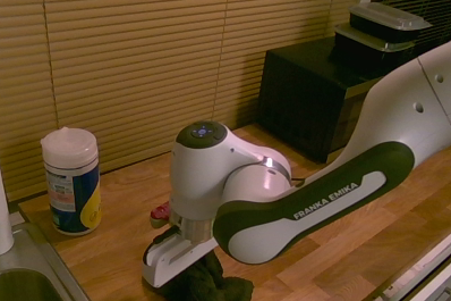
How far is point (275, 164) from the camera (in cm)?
63.1
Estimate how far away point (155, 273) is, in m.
0.70
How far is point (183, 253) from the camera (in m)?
0.73
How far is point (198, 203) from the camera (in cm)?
65.6
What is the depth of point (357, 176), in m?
0.51
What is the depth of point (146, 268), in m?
0.72
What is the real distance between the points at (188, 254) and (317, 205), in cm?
27.8
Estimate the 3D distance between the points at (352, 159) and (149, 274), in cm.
37.2
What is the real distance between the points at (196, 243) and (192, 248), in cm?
1.1
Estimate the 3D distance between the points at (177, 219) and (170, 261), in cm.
7.2
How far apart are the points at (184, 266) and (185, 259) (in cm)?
1.6
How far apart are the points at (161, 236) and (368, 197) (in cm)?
30.9
